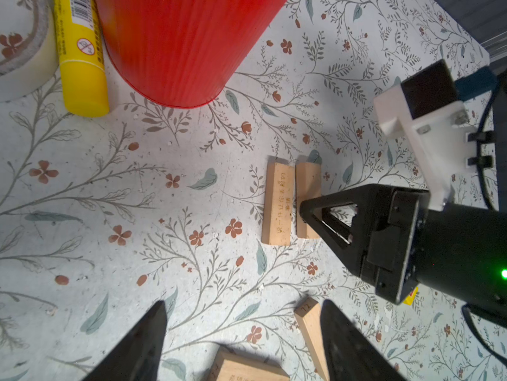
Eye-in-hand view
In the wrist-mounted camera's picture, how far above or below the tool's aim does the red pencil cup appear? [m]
Up: 0.102 m
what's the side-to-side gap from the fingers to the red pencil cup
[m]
Left: 0.035 m
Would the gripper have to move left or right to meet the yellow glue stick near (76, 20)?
Left
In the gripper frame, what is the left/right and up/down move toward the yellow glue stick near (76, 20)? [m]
Left: 0.105 m; up: 0.118 m
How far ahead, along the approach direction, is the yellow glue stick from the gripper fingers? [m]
About 0.108 m
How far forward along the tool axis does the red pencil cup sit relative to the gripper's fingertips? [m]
About 0.081 m
